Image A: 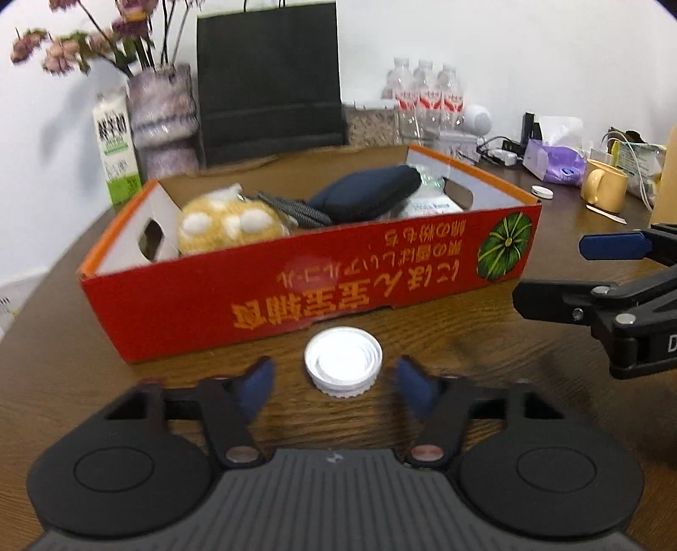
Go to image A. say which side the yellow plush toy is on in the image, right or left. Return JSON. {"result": "left"}
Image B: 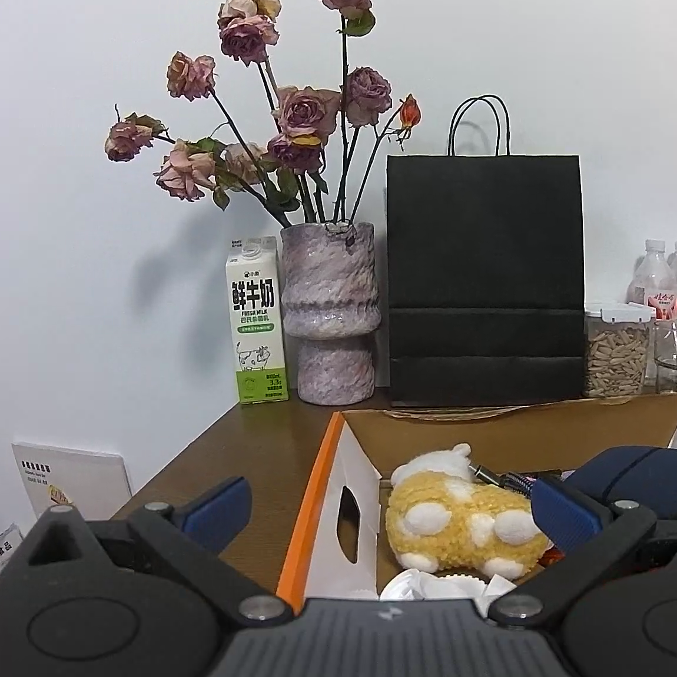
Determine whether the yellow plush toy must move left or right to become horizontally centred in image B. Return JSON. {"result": "left"}
